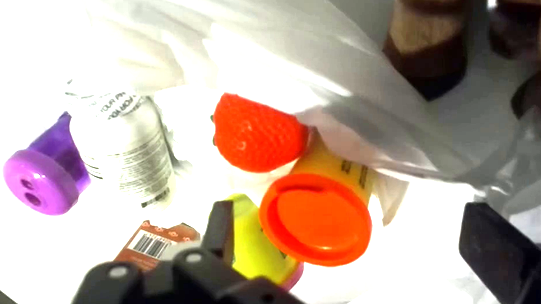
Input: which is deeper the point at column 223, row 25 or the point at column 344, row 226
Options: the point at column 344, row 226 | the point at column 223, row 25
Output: the point at column 344, row 226
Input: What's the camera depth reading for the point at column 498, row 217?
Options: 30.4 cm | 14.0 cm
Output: 14.0 cm
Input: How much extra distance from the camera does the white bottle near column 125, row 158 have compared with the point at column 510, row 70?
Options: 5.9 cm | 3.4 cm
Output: 5.9 cm
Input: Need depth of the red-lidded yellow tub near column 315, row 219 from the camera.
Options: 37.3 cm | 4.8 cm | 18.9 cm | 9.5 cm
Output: 18.9 cm
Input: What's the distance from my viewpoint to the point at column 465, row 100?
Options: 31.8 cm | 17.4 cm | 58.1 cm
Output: 17.4 cm
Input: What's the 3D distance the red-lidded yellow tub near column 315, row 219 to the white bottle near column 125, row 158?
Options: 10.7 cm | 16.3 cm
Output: 10.7 cm
